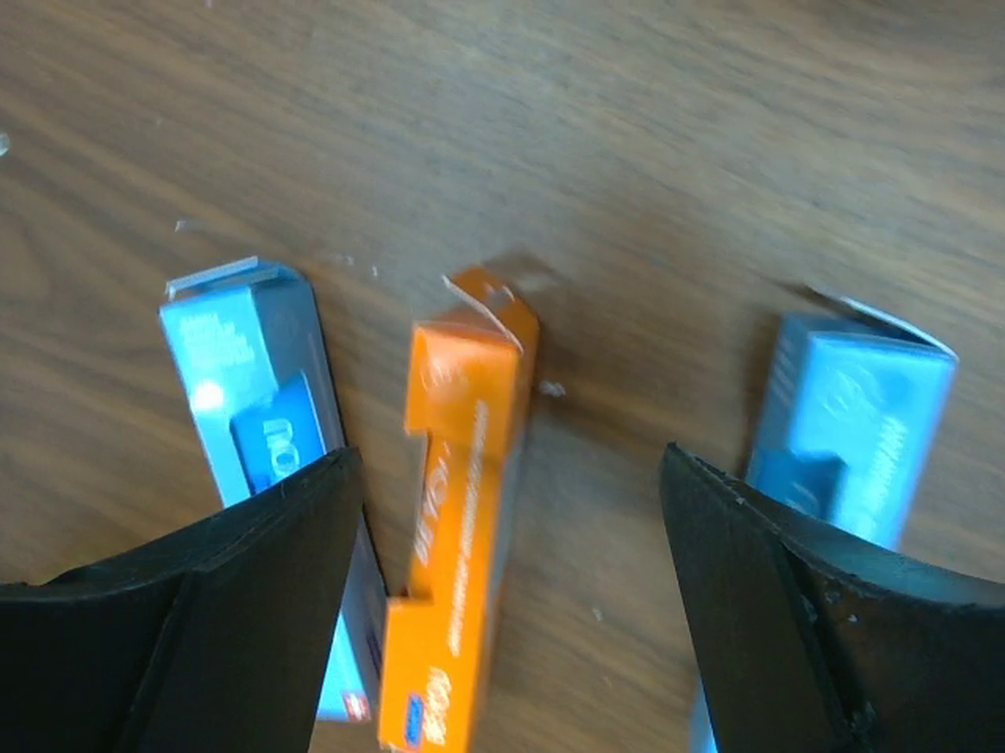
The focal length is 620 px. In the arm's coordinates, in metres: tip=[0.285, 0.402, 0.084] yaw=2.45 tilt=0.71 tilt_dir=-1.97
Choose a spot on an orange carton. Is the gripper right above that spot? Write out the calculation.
Orange carton: pixel (473, 353)
Where the gripper would land: (557, 400)
Offset right in the image ≈ -0.017 m
Offset up in the image ≈ 0.021 m
Image right, in the arm's axes = (cos(yaw), sin(yaw)) = (cos(2.45), sin(2.45)) = (-0.770, 0.638)
Image up, in the arm's axes = (-sin(yaw), cos(yaw)) = (-0.638, -0.770)
Move = offset right · image right + offset up · image up = -0.017 · (-0.770, 0.638) + 0.021 · (-0.638, -0.770) = (0.000, -0.027) m
Goal = tip + move = (0.285, 0.402) + (0.000, -0.027) = (0.285, 0.375) m
Distance to move = √(0.000² + (-0.027)²) = 0.027 m
Lined up (within 0.02 m)? 0.027 ≥ 0.02, so no
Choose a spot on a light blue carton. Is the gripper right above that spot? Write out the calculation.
Light blue carton: pixel (242, 328)
Where the gripper would land: (557, 400)
Offset right in the image ≈ -0.096 m
Offset up in the image ≈ 0.026 m
Image right, in the arm's axes = (cos(yaw), sin(yaw)) = (cos(2.45), sin(2.45)) = (-0.770, 0.638)
Image up, in the arm's axes = (-sin(yaw), cos(yaw)) = (-0.638, -0.770)
Move = offset right · image right + offset up · image up = -0.096 · (-0.770, 0.638) + 0.026 · (-0.638, -0.770) = (0.057, -0.081) m
Goal = tip + move = (0.285, 0.402) + (0.057, -0.081) = (0.342, 0.321) m
Distance to move = √(0.057² + (-0.081)²) = 0.099 m
Lined up (within 0.02 m)? 0.099 ≥ 0.02, so no
